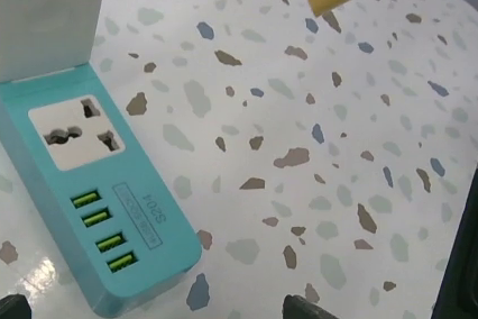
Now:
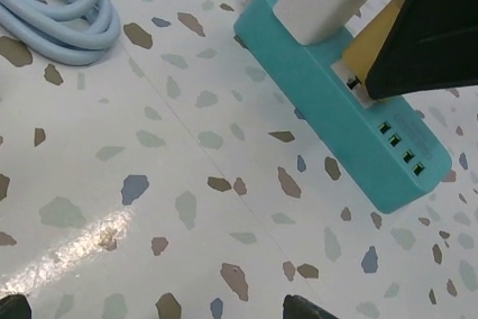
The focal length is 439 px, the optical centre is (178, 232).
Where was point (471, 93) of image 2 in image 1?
[322, 51]
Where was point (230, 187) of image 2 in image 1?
out of view
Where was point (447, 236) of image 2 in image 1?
[300, 231]
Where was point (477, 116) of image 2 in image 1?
[331, 76]
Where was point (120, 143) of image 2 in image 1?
out of view
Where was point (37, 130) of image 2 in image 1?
out of view
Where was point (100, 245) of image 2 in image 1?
out of view
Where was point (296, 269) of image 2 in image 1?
out of view
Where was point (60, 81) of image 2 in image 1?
out of view
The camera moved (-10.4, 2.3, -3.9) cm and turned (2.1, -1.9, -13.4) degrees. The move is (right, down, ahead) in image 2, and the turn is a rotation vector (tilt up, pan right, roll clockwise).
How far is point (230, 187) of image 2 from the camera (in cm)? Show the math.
In image 1: out of view, so can't triangulate
Depth by eye ≈ 23.4 cm
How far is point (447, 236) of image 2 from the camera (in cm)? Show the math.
In image 1: (300, 231)
Lens distortion: small
Without the rotation = (300, 231) rotated by (-2.1, 1.9, 13.4) degrees = (311, 277)
Shift in x = 311 - 447 = -136 px
Pixels from centre = 311 - 178 = 133 px
Depth = (focal length * move right - pixels from centre * move ahead) / shift = (439 * (-10.4) - 133 * (-3.9)) / (-136) = (-4565.6 - (-518.7)) / (-136) = -4046.9 / (-136) = 29.8 cm
